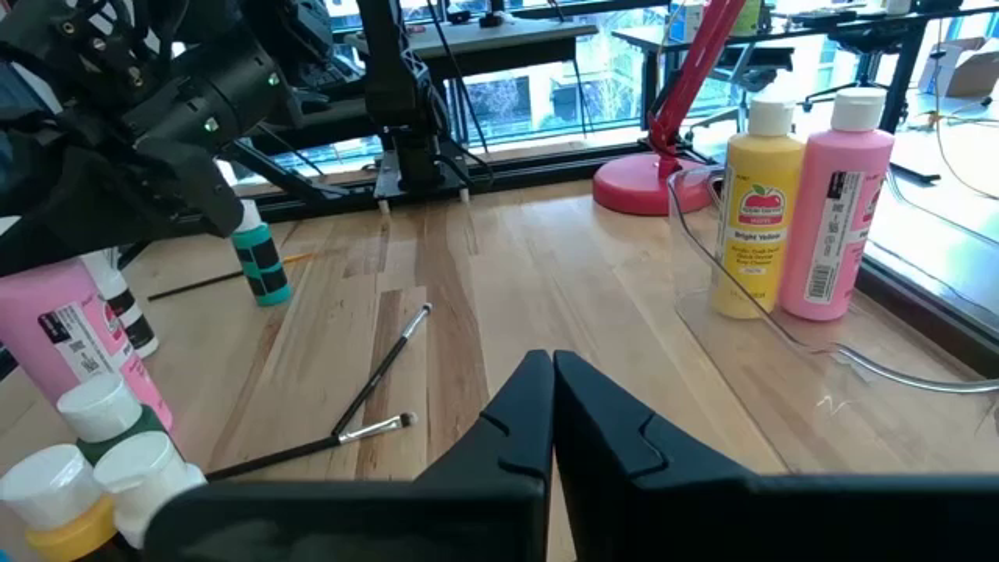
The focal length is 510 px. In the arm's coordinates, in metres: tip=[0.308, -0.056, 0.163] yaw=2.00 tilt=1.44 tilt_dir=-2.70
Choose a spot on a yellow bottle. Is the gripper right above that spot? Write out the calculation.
Yellow bottle: at (754, 206)
Going straight down, the gripper lands: below the image
Gap right in the image ≈ 0.154 m
Gap up in the image ≈ 0.247 m
Image right, in the arm's axes = (cos(yaw), sin(yaw)) = (cos(2.00), sin(2.00)) = (-0.416, 0.909)
Image up, in the arm's axes = (-sin(yaw), cos(yaw)) = (-0.909, -0.416)
Move = gap right · image right + gap up · image up = 0.154 · (-0.416, 0.909) + 0.247 · (-0.909, -0.416) = (-0.289, 0.037) m
New position = tip + move = (0.308, -0.056) + (-0.289, 0.037) = (0.019, -0.019) m
Distance to move = √((-0.289)² + 0.037²) = 0.291 m
Lined up (within 0.02 m)? 0.291 ≥ 0.02, so no
